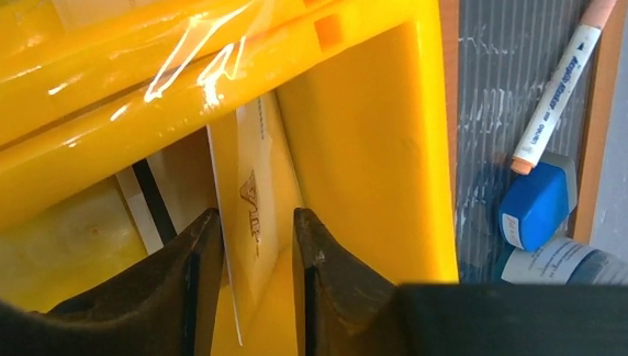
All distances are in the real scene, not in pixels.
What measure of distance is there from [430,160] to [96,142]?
0.093m

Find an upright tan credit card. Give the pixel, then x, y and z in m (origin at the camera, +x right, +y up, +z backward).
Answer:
[254,182], at (-0.020, -0.001, -0.153)

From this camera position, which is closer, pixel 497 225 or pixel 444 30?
pixel 444 30

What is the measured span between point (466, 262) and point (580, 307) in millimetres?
293

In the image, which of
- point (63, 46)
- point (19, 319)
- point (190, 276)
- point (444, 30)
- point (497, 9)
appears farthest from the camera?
point (497, 9)

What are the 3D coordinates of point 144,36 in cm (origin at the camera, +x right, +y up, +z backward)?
(-2.8, 2.3, -7.6)

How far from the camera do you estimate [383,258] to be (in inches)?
7.04

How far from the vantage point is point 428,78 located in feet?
0.407

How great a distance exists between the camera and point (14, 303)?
0.146 meters

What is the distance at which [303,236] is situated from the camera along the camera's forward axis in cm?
11.4

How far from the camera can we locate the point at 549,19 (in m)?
0.280

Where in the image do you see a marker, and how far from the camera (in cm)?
[560, 96], 28.1 cm

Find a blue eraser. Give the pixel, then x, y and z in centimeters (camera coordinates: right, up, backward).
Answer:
(537, 206), at (12.8, -1.6, -28.3)

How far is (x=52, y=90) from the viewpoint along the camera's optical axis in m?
0.070

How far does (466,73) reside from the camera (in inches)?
10.08

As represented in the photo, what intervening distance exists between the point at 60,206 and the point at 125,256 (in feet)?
0.100

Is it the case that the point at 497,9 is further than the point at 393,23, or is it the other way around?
the point at 497,9

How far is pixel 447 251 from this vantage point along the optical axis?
0.158 metres

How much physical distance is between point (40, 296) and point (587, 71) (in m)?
0.331

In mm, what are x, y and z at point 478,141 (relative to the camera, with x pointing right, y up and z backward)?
(94, 22, -282)
